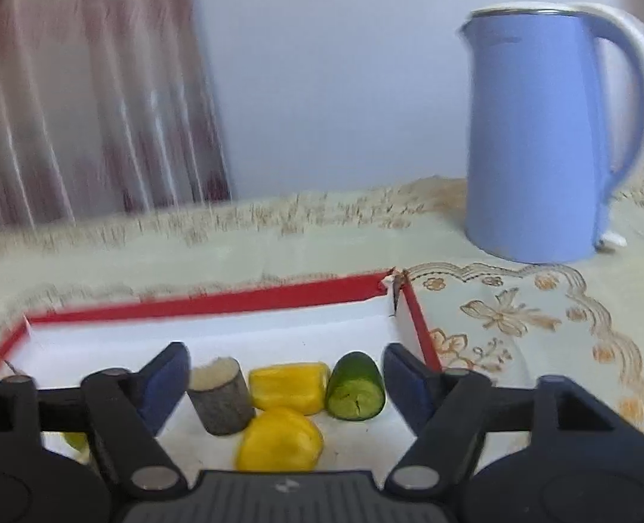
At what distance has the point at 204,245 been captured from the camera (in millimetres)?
511

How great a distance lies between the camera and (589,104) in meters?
0.320

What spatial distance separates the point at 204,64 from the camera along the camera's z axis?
1.253m

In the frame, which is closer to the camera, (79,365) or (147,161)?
(79,365)

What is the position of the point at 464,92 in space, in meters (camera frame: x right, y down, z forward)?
(0.368, -0.426, 1.037)

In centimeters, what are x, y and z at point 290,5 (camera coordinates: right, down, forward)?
(-7.4, -69.7, 107.0)

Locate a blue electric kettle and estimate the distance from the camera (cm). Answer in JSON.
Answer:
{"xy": [538, 133], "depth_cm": 34.1}

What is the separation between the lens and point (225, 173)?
55.53 inches

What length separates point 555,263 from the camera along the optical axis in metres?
0.375

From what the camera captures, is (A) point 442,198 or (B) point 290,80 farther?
(B) point 290,80

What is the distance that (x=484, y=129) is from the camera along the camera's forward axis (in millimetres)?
381

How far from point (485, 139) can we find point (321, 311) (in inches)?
8.66

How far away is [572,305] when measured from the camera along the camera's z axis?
12.33 inches

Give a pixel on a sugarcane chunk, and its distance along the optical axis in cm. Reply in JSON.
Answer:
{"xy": [220, 395], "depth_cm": 23.5}

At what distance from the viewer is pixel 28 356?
0.317 metres

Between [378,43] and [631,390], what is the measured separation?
104.2 centimetres

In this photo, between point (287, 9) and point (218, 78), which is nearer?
point (287, 9)

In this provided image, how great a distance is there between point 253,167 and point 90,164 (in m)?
0.514

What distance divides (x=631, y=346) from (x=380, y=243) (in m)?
0.273
